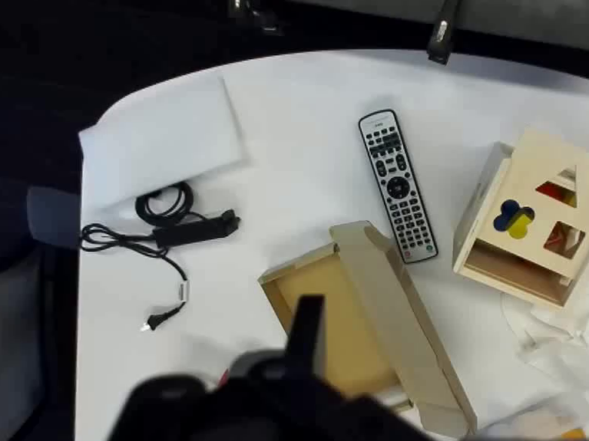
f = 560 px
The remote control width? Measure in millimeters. 49 mm.
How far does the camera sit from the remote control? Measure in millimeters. 730 mm.
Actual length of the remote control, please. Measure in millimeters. 206 mm.
